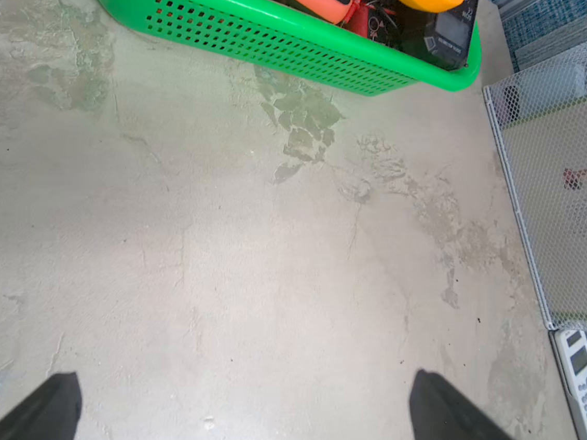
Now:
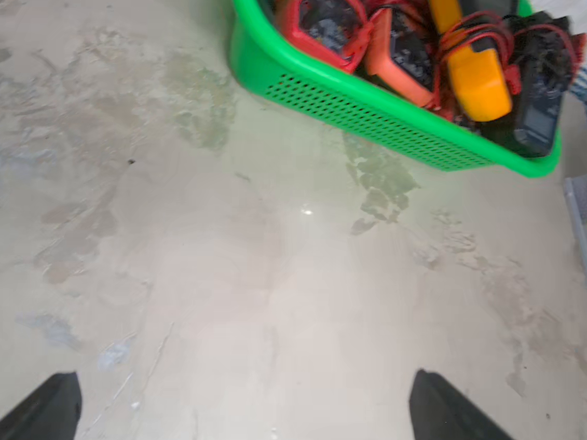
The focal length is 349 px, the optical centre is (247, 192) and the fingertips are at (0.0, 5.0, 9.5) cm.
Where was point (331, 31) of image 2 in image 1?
out of view
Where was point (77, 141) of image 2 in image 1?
out of view
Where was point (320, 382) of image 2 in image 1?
[257, 352]
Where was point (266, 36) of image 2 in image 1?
out of view
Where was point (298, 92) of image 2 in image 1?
[185, 21]
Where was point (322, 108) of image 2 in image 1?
[219, 39]
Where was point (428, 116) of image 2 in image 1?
[344, 34]
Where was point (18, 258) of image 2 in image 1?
out of view
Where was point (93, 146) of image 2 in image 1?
out of view
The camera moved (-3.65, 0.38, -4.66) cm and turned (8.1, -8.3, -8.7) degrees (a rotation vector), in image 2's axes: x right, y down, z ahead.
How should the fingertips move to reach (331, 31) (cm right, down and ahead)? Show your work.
In image 1: out of view, so can't triangulate
Estimated depth ≈ 27.9 cm
Right of the camera ≈ 6.8 cm
Down from the camera ≈ -12.1 cm
From the fingertips = (right, down, depth) - fingertips = (6.8, -12.1, 27.9) - (0.0, 5.0, 9.5) = (6.8, -17.1, 18.4) cm
Is that point where the fingertips would close? no
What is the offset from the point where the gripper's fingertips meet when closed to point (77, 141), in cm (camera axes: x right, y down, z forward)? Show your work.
In image 1: out of view, so can't triangulate
Estimated depth ≈ 25.7 cm
Right of the camera ≈ -12.5 cm
Down from the camera ≈ -3.5 cm
From the fingertips = (right, down, depth) - fingertips = (-12.5, -3.5, 25.7) - (0.0, 5.0, 9.5) = (-12.5, -8.5, 16.2) cm
Is that point where the fingertips would close? no
